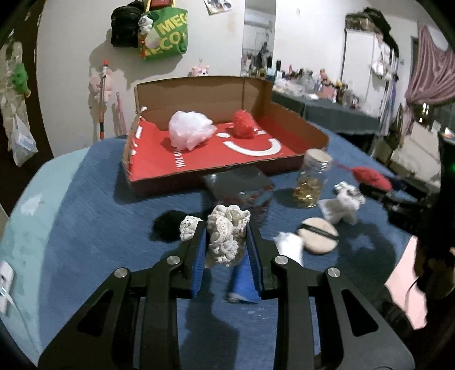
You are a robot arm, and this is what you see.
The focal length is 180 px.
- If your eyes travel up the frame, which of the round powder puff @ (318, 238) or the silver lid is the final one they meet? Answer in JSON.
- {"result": "the silver lid"}
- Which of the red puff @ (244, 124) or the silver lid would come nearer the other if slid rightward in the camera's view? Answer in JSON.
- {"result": "the red puff"}
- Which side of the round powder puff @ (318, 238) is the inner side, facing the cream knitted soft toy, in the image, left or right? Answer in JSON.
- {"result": "left"}
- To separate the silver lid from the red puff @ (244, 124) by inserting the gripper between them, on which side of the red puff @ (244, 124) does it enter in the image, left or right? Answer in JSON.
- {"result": "right"}
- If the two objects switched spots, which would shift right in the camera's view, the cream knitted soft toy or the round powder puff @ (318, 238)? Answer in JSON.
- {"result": "the cream knitted soft toy"}
